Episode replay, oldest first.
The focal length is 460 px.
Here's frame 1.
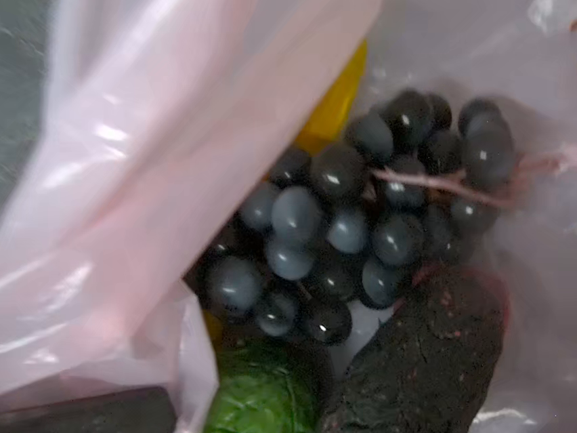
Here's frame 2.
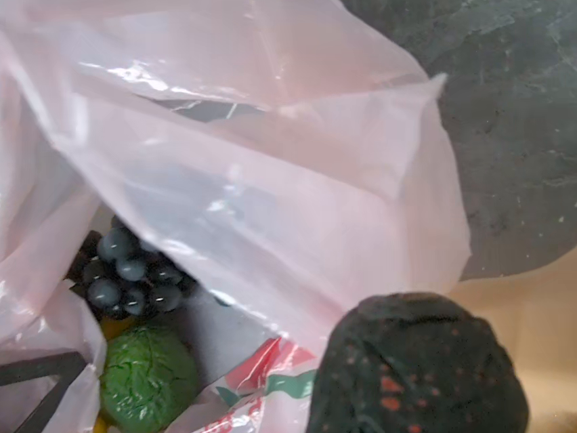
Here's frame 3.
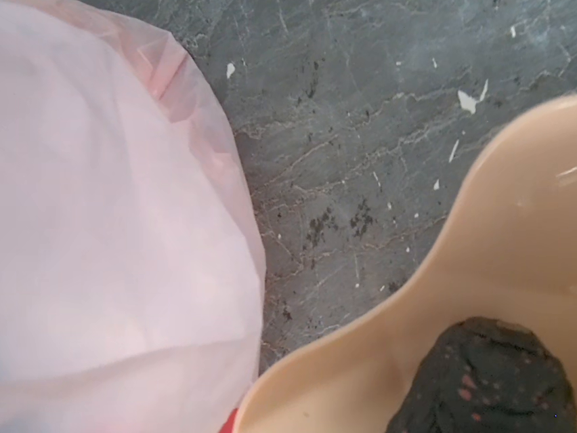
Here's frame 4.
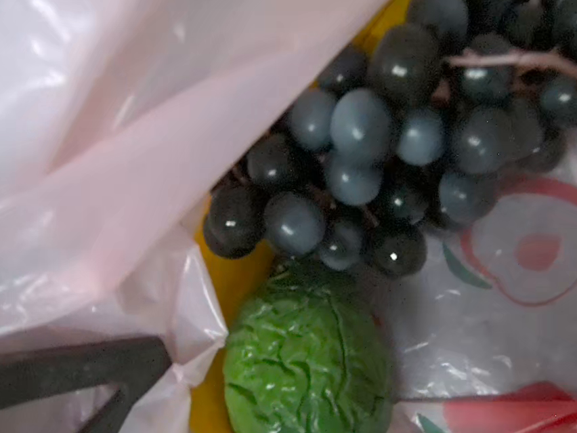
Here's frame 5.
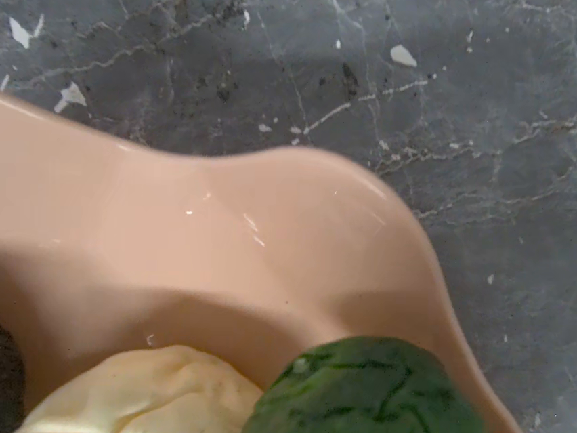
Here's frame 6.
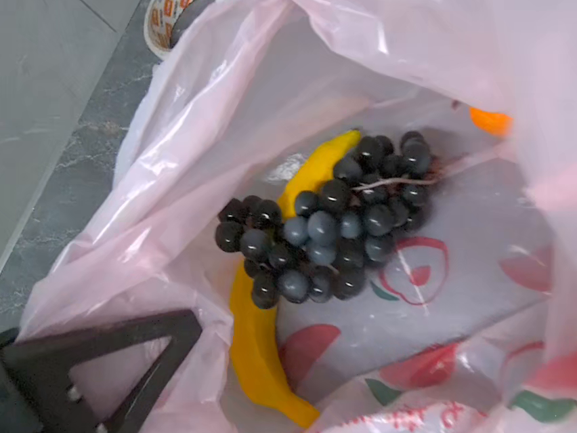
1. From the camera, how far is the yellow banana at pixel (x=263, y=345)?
0.315 m
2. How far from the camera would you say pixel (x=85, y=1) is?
0.599 m
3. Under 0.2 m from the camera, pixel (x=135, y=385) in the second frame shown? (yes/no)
no
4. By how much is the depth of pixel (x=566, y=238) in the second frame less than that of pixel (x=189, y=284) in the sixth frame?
0.039 m
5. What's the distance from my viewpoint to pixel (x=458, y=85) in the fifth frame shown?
0.149 m
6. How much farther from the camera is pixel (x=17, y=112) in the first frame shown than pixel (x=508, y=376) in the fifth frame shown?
0.197 m
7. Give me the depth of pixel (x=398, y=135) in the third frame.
0.178 m
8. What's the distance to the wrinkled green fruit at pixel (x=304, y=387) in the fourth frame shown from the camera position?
0.141 m
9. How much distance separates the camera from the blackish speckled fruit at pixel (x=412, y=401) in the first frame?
0.135 m
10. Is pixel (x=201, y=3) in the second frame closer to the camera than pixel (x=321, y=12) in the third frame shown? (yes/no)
yes
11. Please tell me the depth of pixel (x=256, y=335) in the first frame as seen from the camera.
0.177 m
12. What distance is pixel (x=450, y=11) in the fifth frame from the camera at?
0.150 m
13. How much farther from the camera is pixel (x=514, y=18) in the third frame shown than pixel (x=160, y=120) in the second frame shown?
0.028 m
